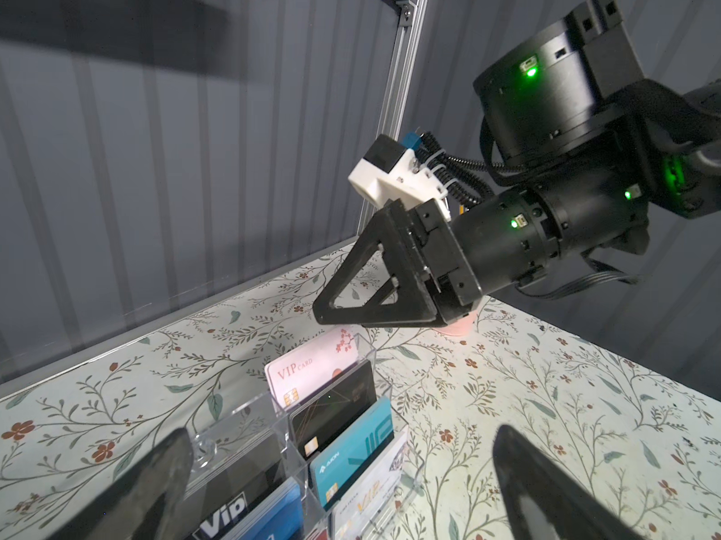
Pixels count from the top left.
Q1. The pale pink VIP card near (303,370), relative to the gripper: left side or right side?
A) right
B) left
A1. B) left

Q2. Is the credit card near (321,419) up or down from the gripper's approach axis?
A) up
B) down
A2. B) down

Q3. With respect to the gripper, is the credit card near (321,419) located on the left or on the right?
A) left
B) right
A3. A) left

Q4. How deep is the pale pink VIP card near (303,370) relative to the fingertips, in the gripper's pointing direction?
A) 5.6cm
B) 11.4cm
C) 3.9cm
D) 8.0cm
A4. B) 11.4cm

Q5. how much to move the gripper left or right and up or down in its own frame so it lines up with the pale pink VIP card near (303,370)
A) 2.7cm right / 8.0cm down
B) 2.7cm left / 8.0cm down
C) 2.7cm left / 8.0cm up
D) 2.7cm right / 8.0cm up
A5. B) 2.7cm left / 8.0cm down

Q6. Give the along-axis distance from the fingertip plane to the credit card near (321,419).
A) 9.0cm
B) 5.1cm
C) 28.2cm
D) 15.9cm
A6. A) 9.0cm

